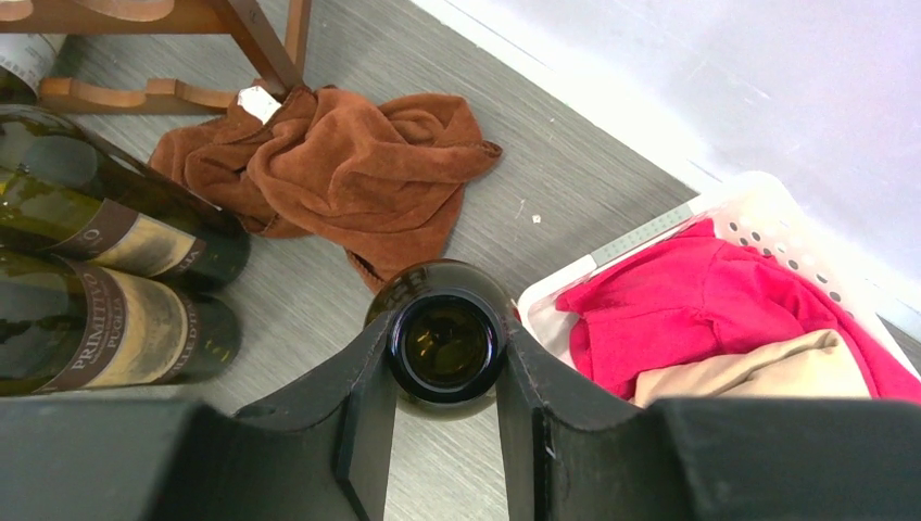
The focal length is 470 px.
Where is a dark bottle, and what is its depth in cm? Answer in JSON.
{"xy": [452, 304], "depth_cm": 12.7}
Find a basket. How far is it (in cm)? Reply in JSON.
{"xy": [753, 211], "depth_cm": 34.3}
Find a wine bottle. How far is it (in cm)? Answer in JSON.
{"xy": [93, 211], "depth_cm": 24.5}
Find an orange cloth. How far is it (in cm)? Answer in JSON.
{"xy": [350, 173], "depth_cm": 37.2}
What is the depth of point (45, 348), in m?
0.220
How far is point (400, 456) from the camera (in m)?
0.378
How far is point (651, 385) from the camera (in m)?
0.310
